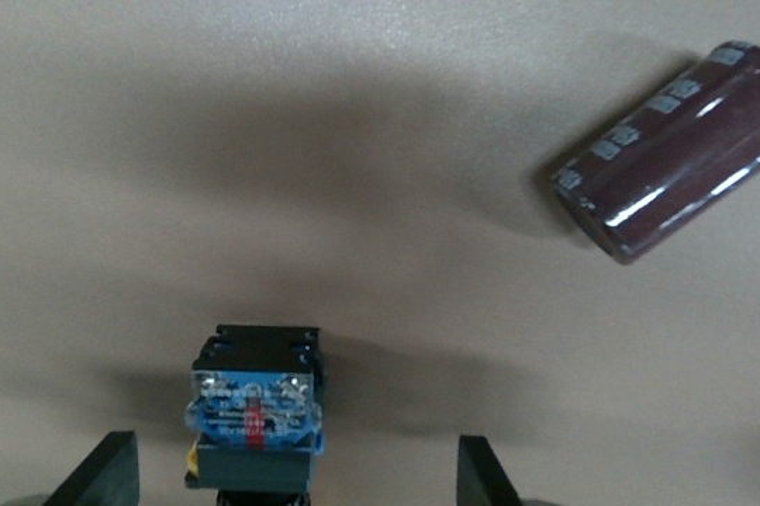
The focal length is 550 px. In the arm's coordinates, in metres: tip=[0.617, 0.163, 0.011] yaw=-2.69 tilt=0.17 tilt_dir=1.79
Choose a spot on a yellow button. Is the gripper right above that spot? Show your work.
Yellow button: pixel (254, 453)
Going straight down, the gripper lands at: (302, 447)
Gap right in the picture: about -0.012 m
Gap up in the picture: about 0.007 m
Picture right, in the arm's axes = (cos(yaw), sin(yaw)) = (cos(-2.69), sin(-2.69)) = (-0.900, -0.436)
Picture up, in the arm's axes = (-sin(yaw), cos(yaw)) = (0.436, -0.900)
Move = gap right * picture right + gap up * picture up = -0.012 * (-0.900, -0.436) + 0.007 * (0.436, -0.900) = (0.014, -0.001) m
Goal = tip + move = (0.617, 0.163) + (0.014, -0.001) = (0.631, 0.162) m
Distance to move = sqrt(0.014^2 + (-0.001)^2) = 0.014 m
Lined up (within 0.02 m)? 0.014 < 0.02, so yes
